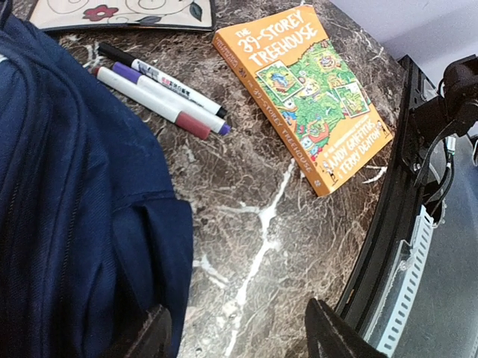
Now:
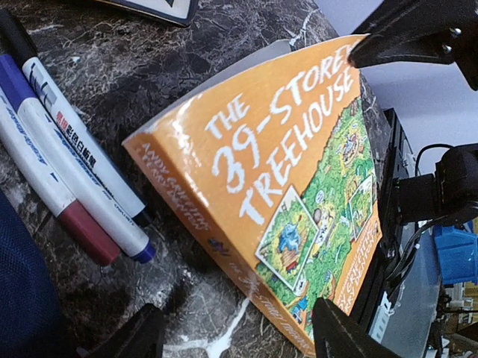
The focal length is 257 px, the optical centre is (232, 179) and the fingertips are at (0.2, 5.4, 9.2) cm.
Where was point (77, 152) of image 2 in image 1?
[177, 92]
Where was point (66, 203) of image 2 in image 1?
[177, 113]
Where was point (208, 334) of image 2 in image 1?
[259, 203]
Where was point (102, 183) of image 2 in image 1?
[195, 102]
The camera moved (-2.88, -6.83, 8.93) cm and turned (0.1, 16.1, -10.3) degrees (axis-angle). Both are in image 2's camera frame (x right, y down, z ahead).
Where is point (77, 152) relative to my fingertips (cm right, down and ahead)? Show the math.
Match in image 1: (177, 92)
Lens distortion: too large to triangulate
Depth ≈ 9.8 cm
Right of the camera ≈ -6.8 cm
Down from the camera ≈ -1.2 cm
From the fingertips = (right, down, depth) - fingertips = (-6.8, -1.2, 9.8) - (0.2, 5.4, 9.2) = (-7.0, -6.6, 0.6) cm
Would closing now pinch that exact spot? no
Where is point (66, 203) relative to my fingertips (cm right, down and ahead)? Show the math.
Match in image 1: (177, 113)
Lens distortion: too large to triangulate
Depth ≈ 9.1 cm
Right of the camera ≈ -6.9 cm
Down from the camera ≈ 1.0 cm
From the fingertips = (right, down, depth) - fingertips = (-6.9, 1.0, 9.1) - (0.2, 5.4, 9.2) = (-7.1, -4.4, -0.1) cm
Would closing now pinch that exact spot? no
